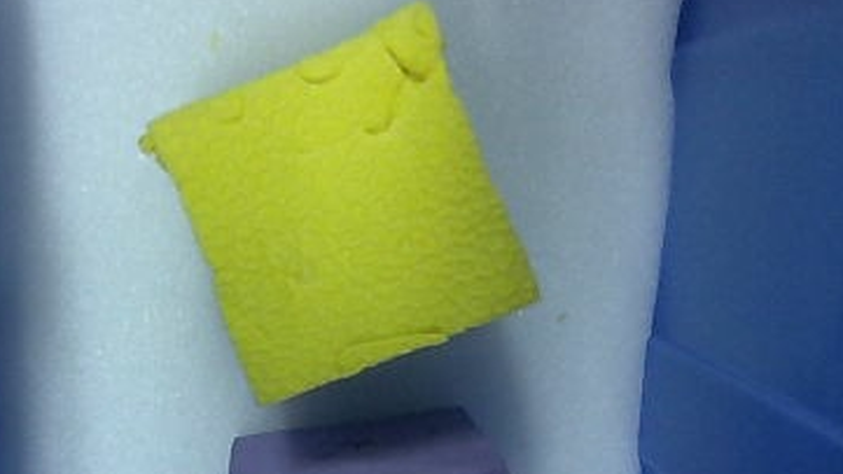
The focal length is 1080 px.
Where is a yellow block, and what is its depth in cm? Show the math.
Pixel: (346, 213)
Edge pixels: (283, 70), (410, 351)
Apparent size = sqrt((410 - 283)^2 + (351 - 70)^2) = 308 px
Actual size: about 5.9 cm
Depth = focal length * actual size / apparent size = 1080 * 5.9 / 308 = 20.7 cm
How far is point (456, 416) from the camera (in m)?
0.265
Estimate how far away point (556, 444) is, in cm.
27.6
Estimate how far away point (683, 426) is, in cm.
25.2
